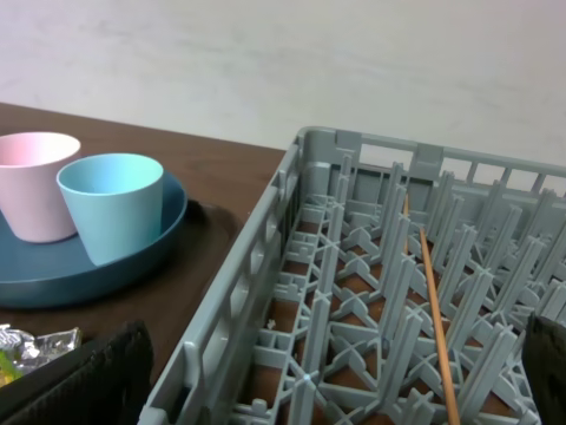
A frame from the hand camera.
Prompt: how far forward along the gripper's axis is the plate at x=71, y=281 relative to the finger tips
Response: 15 centimeters.

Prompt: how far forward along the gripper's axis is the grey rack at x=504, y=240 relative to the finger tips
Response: 28 centimeters.

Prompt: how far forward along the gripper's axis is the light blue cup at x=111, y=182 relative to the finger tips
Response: 24 centimeters.

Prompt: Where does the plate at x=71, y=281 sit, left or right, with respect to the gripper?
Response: Left.

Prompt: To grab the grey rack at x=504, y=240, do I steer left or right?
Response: Right.

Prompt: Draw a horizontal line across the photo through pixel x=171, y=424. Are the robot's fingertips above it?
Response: Yes.

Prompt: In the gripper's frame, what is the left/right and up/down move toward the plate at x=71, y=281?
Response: Left: 18 centimeters, then down: 8 centimeters.

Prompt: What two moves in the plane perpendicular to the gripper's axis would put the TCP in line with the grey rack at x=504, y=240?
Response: Right: 18 centimeters, then down: 12 centimeters.

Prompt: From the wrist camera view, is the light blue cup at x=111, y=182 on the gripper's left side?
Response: Yes.

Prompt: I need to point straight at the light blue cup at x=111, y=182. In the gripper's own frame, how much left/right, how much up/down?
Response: Left: 19 centimeters, then down: 5 centimeters.

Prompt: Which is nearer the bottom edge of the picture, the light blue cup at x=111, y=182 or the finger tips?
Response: The finger tips.

